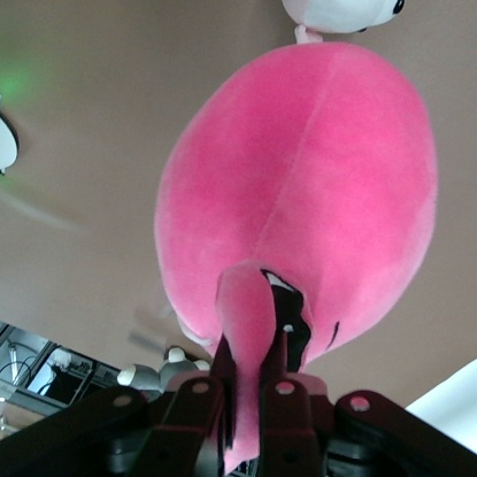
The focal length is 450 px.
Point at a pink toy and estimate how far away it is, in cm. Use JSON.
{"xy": [299, 177], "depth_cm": 18.4}
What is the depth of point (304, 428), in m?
0.10
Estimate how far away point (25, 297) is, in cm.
112.2
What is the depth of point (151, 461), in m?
0.08
